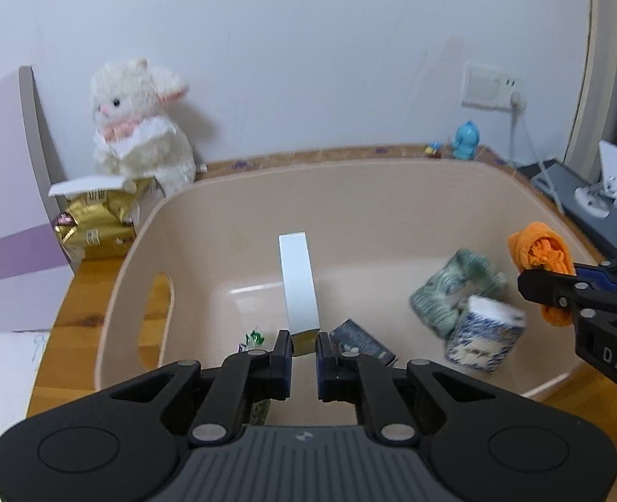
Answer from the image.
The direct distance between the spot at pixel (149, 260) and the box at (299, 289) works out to 11.9 cm.
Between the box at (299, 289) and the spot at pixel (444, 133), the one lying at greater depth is the spot at pixel (444, 133).
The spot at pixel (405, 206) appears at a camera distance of 28.3 cm.
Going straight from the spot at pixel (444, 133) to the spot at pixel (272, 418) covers 60.0 cm.
